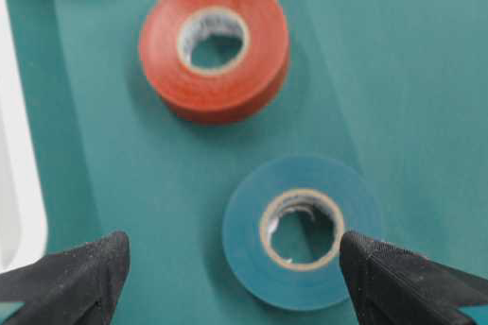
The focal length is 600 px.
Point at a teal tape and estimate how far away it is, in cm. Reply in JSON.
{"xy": [299, 283], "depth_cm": 25.9}
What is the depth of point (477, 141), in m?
0.280
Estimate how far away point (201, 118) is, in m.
0.296
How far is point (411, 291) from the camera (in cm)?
11.2
